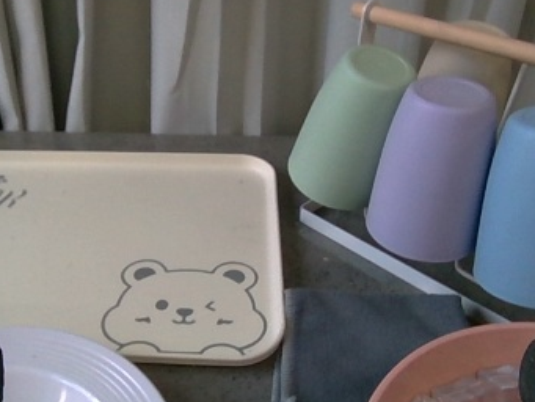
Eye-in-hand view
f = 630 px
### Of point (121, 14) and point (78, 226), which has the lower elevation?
point (78, 226)

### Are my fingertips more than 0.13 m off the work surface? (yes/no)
Yes.

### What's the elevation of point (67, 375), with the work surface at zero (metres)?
0.025

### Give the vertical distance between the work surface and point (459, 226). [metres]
0.080

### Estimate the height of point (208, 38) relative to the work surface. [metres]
0.116

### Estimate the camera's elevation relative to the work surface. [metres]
0.304

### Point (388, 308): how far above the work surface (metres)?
0.016

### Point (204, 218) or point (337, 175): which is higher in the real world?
point (337, 175)

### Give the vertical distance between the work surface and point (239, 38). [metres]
0.112

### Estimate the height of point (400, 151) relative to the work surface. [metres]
0.120

